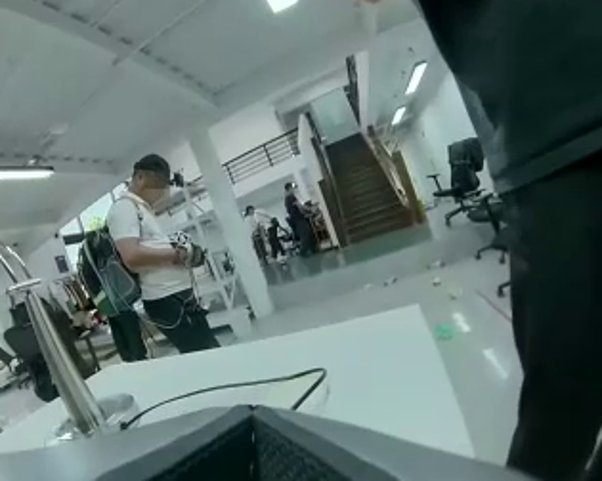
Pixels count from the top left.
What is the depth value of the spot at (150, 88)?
252 centimeters

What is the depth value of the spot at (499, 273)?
222 centimeters

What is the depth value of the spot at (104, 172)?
344 centimeters

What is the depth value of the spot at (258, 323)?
320 centimeters

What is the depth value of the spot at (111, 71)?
202 centimeters

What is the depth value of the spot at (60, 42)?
143 centimeters

